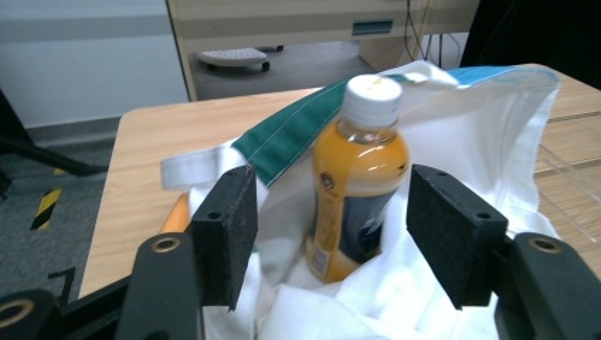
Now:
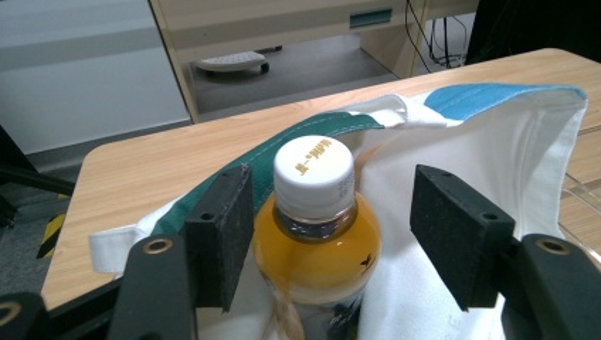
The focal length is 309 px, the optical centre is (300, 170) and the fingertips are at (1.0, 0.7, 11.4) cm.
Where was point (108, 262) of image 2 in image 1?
[185, 176]
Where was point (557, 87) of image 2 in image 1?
[538, 69]
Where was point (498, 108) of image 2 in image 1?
[494, 85]
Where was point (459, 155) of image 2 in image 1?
[459, 130]
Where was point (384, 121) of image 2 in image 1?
[414, 78]
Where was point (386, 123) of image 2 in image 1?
[415, 79]
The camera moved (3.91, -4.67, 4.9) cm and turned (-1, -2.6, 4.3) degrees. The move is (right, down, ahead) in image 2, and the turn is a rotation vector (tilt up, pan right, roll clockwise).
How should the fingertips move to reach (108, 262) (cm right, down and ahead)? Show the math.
In image 1: (185, 176)
Lens distortion: small
Without the rotation = (185, 176) rotated by (1, 2.6, -4.3) degrees = (201, 179)
Shift in x = 201 - 108 = 93 px
Pixels from centre = 201 - 300 = -99 px
Depth = (focal length * move right - pixels from centre * move ahead) / shift = (309 * 3.91 - (-99) * 4.9) / 93 = (1208.19 - (-485.1)) / 93 = 1693.29 / 93 = 18.2 cm
Right of the camera: about -11.4 cm
Down from the camera: about 5.6 cm
From the fingertips = (right, down, depth) - fingertips = (-11.4, 5.6, 18.2) - (1.0, 0.7, 11.4) = (-12.4, 4.9, 6.8) cm
Is that point where the fingertips would close? no
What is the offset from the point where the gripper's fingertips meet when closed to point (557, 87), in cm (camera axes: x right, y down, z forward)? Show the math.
In image 1: (538, 69)
Lens distortion: small
Without the rotation = (538, 69) rotated by (1, 2.6, -4.3) degrees = (554, 40)
Shift in y = 40 - 87 = -47 px
Pixels from centre = 40 - 170 = -130 px
Depth = (focal length * move down - pixels from centre * move ahead) / shift = (309 * (-4.67) - (-130) * 4.9) / (-47) = (-1443.03 - (-637)) / (-47) = -806.03 / (-47) = 17.1 cm
Right of the camera: about 14.4 cm
Down from the camera: about -4.7 cm
From the fingertips = (right, down, depth) - fingertips = (14.4, -4.7, 17.1) - (1.0, 0.7, 11.4) = (13.4, -5.4, 5.7) cm
Is that point where the fingertips would close? no
